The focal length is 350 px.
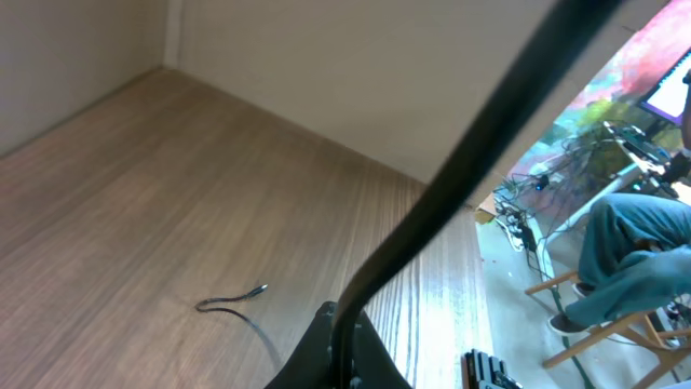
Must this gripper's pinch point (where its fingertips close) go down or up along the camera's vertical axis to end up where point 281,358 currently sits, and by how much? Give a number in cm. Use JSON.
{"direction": "down", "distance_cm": 17.1}

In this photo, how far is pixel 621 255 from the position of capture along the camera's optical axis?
1.42 metres

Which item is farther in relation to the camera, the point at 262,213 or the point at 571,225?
the point at 571,225

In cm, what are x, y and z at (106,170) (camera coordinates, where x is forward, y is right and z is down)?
(52.7, -36.4, -3.8)

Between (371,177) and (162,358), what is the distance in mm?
515

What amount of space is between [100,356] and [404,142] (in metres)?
0.62

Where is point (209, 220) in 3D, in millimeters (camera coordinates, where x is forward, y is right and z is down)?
(537, -209, 39)

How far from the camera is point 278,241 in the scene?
560 mm

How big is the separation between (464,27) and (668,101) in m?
1.91

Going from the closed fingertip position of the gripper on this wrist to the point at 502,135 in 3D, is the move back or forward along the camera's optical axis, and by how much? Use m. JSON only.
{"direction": "back", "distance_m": 0.041}

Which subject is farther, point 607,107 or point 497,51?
point 607,107

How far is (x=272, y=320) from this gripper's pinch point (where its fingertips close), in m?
0.41

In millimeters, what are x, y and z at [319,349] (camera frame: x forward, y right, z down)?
(66, -5, 29)

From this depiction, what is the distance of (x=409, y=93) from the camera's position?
2.281 feet

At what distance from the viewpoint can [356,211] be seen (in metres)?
0.68

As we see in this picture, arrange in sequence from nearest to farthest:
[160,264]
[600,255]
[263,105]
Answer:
1. [160,264]
2. [263,105]
3. [600,255]

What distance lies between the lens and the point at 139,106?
25.42 inches

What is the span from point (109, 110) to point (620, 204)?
1.78 metres

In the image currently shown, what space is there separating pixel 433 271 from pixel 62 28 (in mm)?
695

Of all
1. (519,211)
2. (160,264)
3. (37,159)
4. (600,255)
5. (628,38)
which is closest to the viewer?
(160,264)

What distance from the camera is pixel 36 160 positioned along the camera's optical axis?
0.49 meters

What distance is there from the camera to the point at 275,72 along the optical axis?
729mm

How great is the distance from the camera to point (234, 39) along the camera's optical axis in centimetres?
70.4

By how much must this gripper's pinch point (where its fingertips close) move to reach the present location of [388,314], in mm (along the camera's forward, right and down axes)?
(449, 66, 152)

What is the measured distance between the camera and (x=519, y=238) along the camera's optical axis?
7.448ft

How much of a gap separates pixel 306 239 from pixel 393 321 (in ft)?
0.63

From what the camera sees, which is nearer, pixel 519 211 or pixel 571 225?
pixel 571 225
